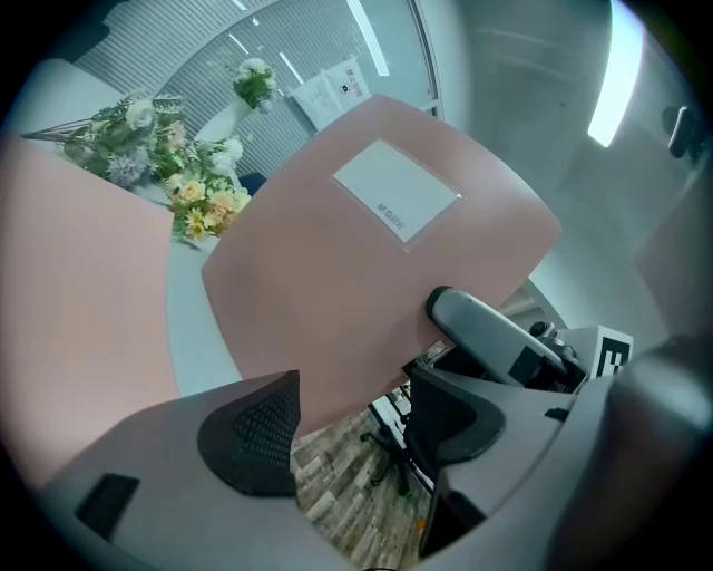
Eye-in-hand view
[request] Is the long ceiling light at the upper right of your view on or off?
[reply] on
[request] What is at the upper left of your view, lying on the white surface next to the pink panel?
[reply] a bunch of flowers
[request] Which is nearer to the camera, would you say: the spot at <255, 282> or the pale label at <396, 193>?
[reply] the pale label at <396, 193>
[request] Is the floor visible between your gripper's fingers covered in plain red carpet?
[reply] No, the floor there has a wood-plank pattern in browns and greys.
